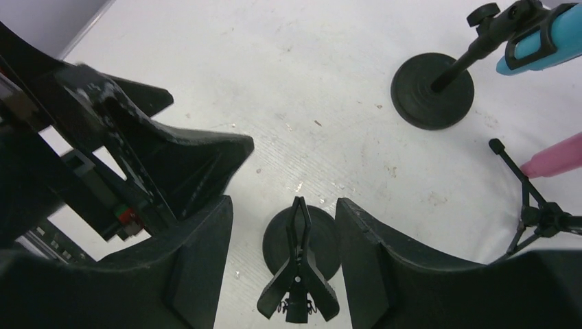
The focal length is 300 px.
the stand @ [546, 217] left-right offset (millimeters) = right by 301
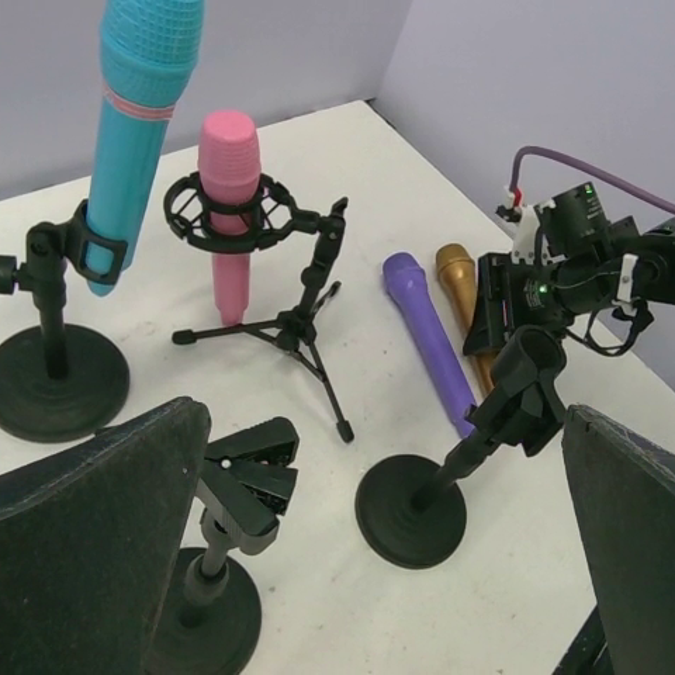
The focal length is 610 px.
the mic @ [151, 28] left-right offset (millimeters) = left by 112
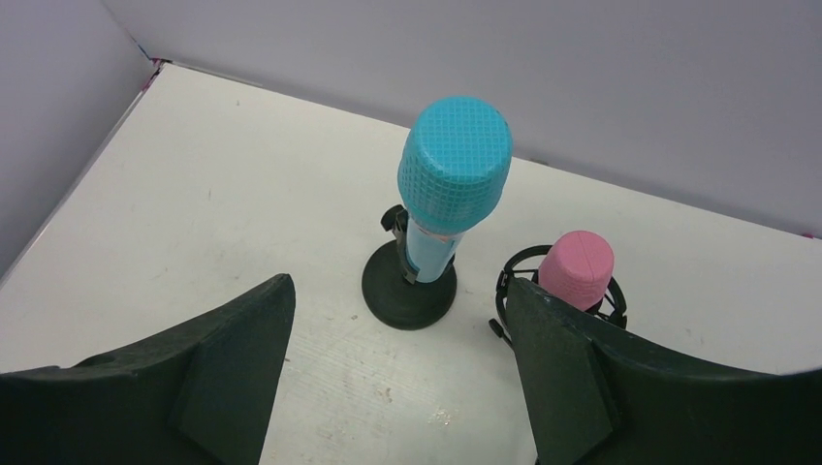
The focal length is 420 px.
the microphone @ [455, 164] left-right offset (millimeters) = right by 19
